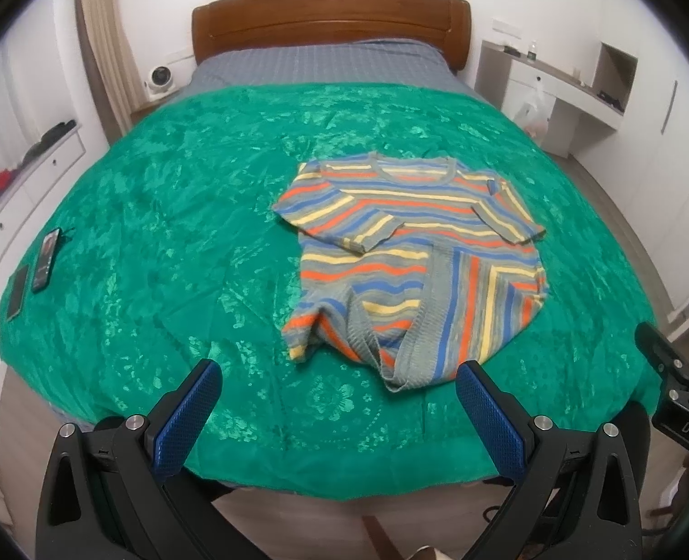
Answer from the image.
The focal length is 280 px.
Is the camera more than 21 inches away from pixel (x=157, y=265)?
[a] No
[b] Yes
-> [a] No
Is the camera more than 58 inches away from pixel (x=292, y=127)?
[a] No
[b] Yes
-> [a] No
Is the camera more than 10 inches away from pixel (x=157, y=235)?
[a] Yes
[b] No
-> [a] Yes
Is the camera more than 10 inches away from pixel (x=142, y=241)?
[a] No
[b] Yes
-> [b] Yes
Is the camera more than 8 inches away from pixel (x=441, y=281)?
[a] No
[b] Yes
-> [b] Yes
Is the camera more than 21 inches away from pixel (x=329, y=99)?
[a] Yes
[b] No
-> [a] Yes
